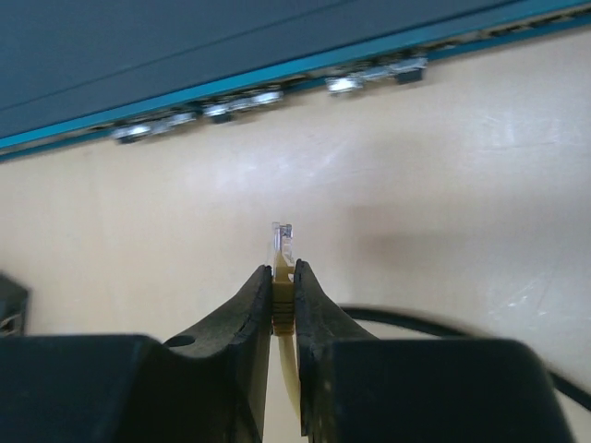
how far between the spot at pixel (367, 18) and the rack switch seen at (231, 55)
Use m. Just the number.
0.059
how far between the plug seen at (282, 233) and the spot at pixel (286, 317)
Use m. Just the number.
0.033
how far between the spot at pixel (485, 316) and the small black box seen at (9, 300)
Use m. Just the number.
0.333
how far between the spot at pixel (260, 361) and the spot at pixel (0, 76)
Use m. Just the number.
0.222
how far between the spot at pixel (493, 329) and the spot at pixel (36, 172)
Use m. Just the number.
0.315
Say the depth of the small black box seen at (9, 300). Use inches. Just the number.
11.0
